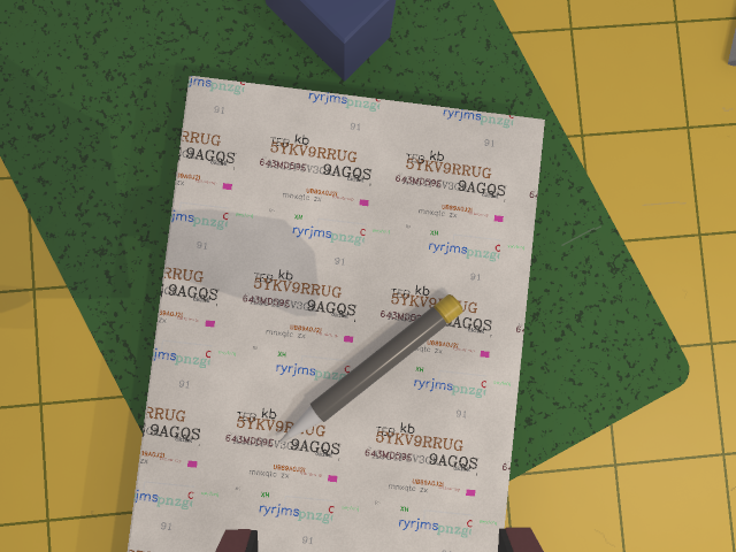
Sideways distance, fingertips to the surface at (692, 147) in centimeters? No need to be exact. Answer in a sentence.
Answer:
Seen from the wrist camera, the surface at (692, 147) is offset from the fingertips by 16 centimeters right.
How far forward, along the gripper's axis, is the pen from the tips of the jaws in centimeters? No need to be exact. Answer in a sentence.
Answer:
Projected onto the approach axis, the distance from the fingertips to the pen comes to 12 centimeters.
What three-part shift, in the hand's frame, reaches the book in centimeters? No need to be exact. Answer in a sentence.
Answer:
Relative to the gripper's fingertips, the book is positioned 3 centimeters left, 3 centimeters up and 13 centimeters forward.
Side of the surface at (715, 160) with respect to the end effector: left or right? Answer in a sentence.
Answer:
In this image, the surface at (715, 160) sits on the gripper's right.
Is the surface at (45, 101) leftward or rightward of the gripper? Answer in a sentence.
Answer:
For alignment with the surface at (45, 101), the direction of travel is left.
